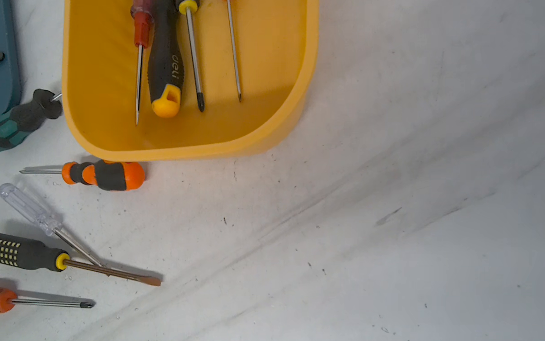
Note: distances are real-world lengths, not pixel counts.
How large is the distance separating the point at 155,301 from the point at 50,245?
0.126 meters

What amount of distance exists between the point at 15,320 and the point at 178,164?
0.229 m

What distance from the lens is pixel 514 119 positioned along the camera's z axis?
19.9 cm

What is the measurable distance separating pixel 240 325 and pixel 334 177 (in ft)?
0.383

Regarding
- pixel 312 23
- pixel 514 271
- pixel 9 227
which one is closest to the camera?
pixel 312 23

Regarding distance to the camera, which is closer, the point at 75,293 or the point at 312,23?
the point at 312,23

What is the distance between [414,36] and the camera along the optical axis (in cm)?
21.5

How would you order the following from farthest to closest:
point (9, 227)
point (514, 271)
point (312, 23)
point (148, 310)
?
point (9, 227) > point (148, 310) > point (514, 271) > point (312, 23)

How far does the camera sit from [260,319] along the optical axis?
8.11 inches

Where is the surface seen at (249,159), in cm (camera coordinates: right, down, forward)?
(-1.9, -0.6, 22.5)

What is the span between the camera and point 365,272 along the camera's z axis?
199 millimetres

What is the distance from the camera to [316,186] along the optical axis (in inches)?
8.39

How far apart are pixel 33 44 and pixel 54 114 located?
0.296 ft

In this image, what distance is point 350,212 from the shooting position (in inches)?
8.12

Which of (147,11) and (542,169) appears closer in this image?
(542,169)

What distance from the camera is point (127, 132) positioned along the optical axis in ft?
0.737

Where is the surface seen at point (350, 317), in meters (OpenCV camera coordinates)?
(0.048, 0.088, 0.196)

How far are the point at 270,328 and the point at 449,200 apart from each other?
13.2cm

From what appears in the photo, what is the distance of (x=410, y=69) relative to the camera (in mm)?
213

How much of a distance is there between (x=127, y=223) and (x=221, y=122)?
0.113 meters

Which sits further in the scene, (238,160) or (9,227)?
(9,227)

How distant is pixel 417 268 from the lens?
195mm

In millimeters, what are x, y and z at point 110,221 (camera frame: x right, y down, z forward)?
(-142, 41, 242)
